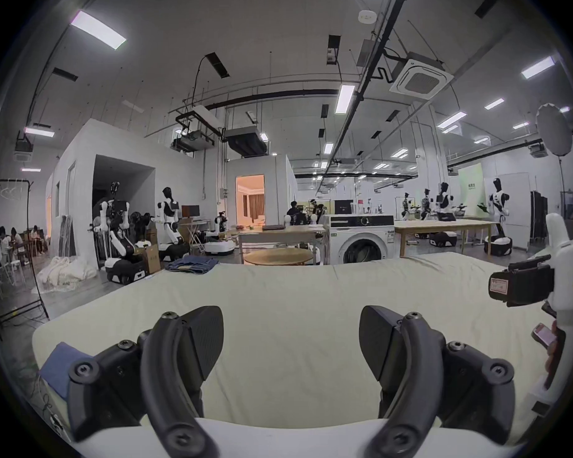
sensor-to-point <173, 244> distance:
3.1 m
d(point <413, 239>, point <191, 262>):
5.3 m
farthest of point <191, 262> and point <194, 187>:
point <194, 187>
